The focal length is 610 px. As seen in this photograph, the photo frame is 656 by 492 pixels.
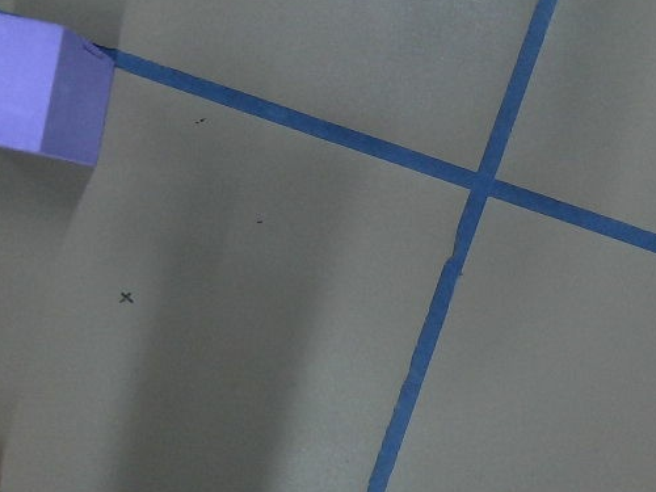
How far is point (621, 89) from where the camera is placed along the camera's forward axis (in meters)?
0.32

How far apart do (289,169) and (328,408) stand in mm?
133

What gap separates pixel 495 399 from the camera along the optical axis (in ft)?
1.09

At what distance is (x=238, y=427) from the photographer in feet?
1.11

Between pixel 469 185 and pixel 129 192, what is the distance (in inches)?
7.35

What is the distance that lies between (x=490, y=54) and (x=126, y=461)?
0.30m

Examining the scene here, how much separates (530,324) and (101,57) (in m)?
0.27

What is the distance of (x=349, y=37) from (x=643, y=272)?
0.21 meters

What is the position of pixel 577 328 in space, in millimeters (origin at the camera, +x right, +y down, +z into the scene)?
(137, 45, 329)

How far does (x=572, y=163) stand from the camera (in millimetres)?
327

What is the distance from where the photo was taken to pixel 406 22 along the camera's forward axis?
328 mm

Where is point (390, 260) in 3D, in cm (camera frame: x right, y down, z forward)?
(3.4, 0.8, 33.2)

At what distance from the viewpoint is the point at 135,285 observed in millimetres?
339

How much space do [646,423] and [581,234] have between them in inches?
4.32

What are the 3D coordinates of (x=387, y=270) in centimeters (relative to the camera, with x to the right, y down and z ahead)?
(3.3, 1.4, 33.3)

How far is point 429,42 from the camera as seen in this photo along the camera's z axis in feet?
1.08

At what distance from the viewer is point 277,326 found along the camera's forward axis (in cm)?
33.6

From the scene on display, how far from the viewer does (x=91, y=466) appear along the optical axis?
0.34 metres
